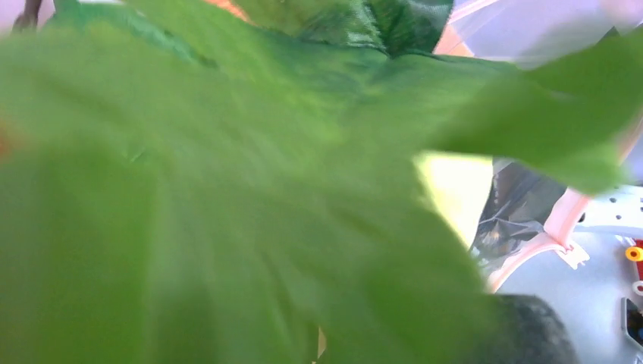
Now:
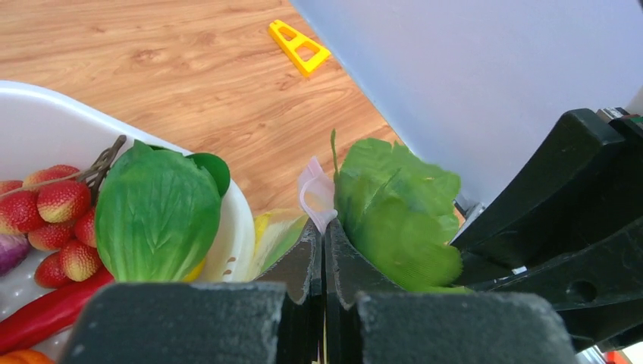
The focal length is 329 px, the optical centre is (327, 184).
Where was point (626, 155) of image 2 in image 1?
moved
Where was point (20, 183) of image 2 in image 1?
out of view
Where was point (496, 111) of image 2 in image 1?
out of view
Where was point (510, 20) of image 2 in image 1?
out of view
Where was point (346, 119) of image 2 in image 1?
out of view
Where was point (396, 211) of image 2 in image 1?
moved
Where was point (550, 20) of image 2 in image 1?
out of view
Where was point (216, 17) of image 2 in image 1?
out of view
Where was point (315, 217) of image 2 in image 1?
moved
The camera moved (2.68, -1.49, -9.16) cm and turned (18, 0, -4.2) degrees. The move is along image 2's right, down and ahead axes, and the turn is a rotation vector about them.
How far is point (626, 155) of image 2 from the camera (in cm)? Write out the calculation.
Same point in image 1: it moved, so can't triangulate
Estimated depth: about 12.1 cm
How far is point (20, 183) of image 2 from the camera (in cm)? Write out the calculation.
Same point in image 1: out of view, so can't triangulate
Estimated depth: about 31.0 cm
